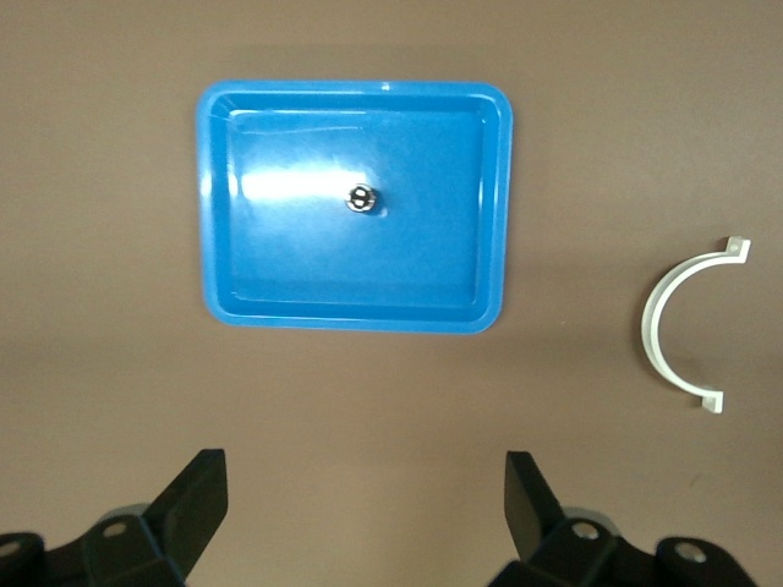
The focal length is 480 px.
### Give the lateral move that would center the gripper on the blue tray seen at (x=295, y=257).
10.6 cm left.

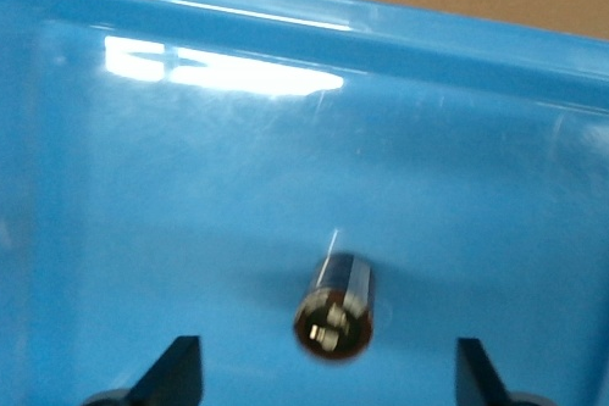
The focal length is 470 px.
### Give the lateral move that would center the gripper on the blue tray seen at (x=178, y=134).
7.0 cm left.

